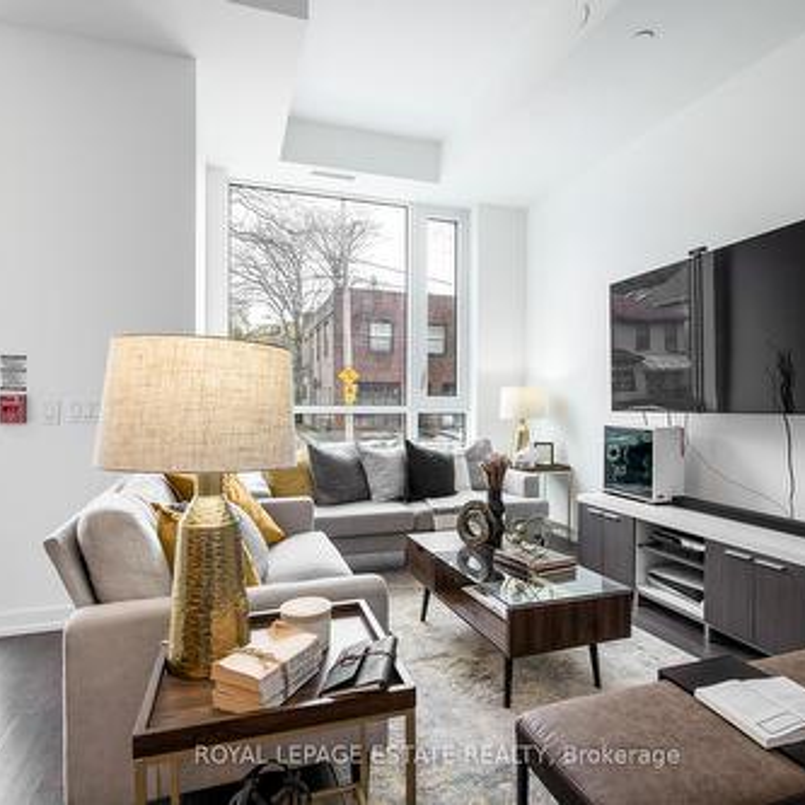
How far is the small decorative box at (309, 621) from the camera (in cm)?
137.3
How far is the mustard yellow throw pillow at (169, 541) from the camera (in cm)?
182.8
